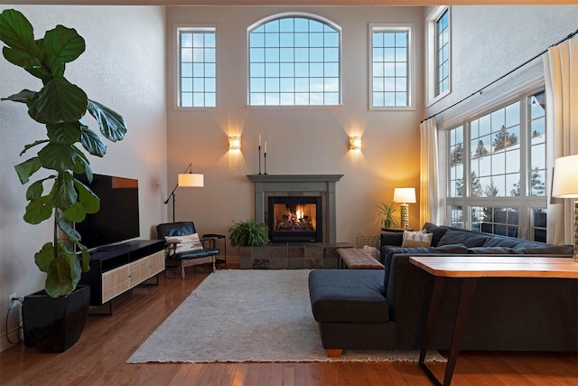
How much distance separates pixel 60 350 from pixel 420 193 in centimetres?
556

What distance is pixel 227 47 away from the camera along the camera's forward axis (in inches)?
246

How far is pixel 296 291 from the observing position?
4105mm

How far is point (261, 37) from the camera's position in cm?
636

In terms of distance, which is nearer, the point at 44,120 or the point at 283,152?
the point at 44,120

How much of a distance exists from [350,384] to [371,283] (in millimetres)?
974

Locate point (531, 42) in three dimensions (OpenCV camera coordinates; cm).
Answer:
(253, -158, 346)

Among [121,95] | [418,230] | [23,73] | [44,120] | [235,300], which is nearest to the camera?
[44,120]

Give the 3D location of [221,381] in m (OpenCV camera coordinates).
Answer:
(-0.44, 1.22, 2.15)

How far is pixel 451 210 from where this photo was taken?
5.56 meters

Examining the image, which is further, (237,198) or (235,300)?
(237,198)

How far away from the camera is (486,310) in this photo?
238 centimetres

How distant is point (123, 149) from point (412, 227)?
16.7 ft

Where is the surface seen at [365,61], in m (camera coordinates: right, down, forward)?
(1.45, -2.48, 6.28)

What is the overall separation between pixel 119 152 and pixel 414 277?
12.9 feet

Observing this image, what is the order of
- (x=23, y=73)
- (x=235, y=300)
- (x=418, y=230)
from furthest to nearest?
(x=418, y=230) → (x=235, y=300) → (x=23, y=73)

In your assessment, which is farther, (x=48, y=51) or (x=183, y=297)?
(x=183, y=297)

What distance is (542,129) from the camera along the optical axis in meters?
3.51

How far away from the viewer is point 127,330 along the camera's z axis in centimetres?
300

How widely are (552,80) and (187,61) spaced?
570 centimetres

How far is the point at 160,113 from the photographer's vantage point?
19.5ft

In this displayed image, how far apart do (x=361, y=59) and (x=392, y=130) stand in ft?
4.82

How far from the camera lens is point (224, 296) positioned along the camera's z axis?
13.0 feet
